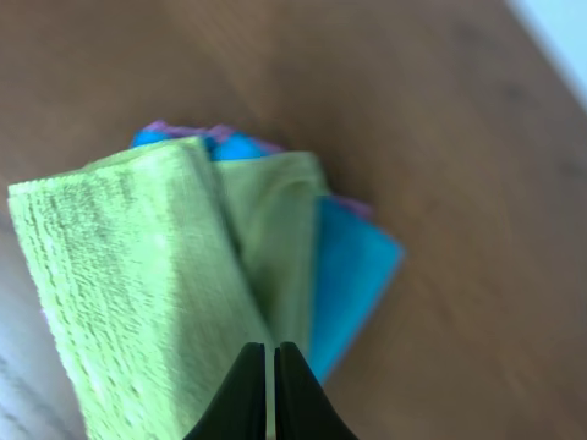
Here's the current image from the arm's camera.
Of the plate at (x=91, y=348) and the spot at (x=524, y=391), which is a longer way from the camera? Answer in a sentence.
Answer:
I can't see the plate here.
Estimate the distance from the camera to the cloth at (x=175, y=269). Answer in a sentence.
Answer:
The cloth at (x=175, y=269) lies at roughly 6.7in from the camera.
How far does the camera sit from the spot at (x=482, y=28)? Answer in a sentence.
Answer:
Seen from the camera, the spot at (x=482, y=28) lies at a depth of 17.6in.
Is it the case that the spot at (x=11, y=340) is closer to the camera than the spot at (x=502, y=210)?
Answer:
Yes
